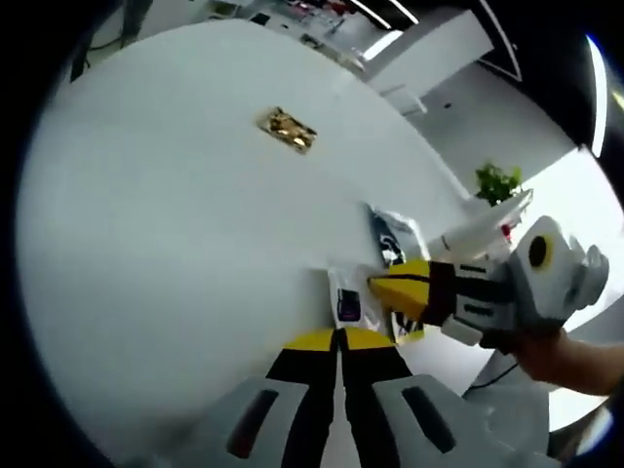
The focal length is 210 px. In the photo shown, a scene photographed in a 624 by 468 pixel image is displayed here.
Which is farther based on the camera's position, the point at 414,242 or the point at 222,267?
the point at 414,242

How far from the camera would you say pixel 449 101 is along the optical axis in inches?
88.35

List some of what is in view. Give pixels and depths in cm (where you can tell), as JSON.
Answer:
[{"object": "small gold foil packet", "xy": [287, 129], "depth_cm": 19.7}, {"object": "white round table", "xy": [175, 224], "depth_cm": 9.2}, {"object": "small clear sachet", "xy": [347, 300]}, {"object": "green plant", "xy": [498, 181], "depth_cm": 74.3}]

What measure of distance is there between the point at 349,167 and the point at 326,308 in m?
0.176

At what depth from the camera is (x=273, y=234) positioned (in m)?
0.134

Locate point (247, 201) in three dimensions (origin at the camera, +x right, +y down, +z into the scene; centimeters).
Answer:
(-5.8, -2.6, 13.1)

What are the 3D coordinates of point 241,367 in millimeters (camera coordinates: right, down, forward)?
(-47, 65, 84)

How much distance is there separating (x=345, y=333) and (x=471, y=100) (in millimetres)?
3465

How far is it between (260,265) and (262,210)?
41 mm

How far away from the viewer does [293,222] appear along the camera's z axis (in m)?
0.149

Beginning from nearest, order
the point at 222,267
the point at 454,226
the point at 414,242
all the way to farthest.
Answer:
the point at 222,267 → the point at 414,242 → the point at 454,226

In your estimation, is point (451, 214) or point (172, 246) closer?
point (172, 246)

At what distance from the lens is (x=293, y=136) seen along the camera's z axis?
0.653ft

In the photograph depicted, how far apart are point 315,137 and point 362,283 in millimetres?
173

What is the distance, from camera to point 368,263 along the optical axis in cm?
18.3

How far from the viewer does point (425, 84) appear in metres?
1.918

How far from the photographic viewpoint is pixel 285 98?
229 mm

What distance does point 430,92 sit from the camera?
2470 mm
